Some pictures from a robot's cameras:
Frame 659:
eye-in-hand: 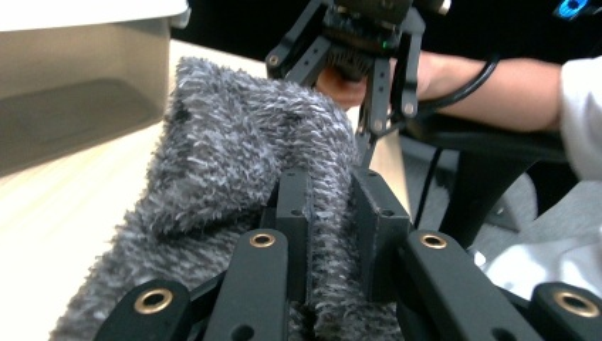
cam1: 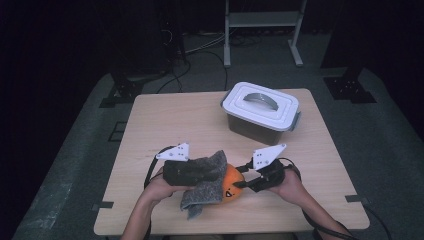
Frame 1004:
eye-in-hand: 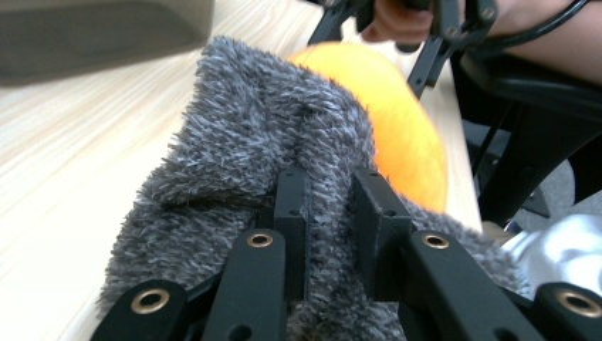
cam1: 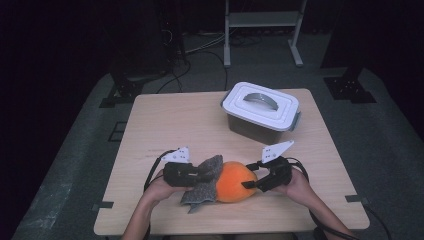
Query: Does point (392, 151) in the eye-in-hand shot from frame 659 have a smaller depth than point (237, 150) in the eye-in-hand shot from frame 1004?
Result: no
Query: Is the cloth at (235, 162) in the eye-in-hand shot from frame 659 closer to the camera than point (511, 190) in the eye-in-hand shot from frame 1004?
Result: yes
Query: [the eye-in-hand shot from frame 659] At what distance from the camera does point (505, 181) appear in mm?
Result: about 457 millimetres
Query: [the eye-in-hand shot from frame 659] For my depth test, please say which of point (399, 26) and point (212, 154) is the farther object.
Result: point (399, 26)
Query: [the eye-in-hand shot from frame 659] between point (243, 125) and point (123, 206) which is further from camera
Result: point (123, 206)
